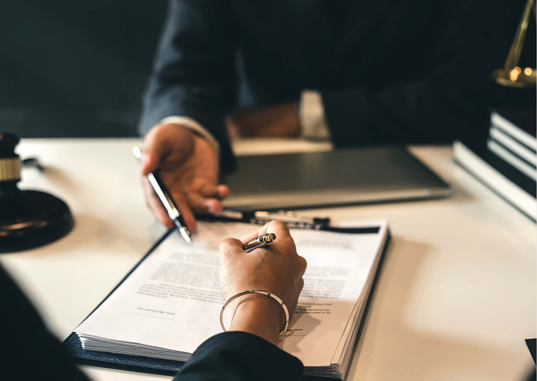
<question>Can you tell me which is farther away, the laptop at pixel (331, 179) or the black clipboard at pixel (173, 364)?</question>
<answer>It's the laptop.</answer>
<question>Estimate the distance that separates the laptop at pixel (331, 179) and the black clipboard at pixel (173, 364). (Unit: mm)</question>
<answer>Around 341 millimetres, point to point.</answer>
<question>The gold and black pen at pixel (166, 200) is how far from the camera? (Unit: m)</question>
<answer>I'd say 0.657 metres.</answer>
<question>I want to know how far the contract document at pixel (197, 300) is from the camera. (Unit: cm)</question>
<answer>54.1 centimetres.</answer>
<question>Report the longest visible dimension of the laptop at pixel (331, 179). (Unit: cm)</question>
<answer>26.9 centimetres or so.</answer>
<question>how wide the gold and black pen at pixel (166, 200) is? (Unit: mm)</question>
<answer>It's about 11 millimetres across.</answer>
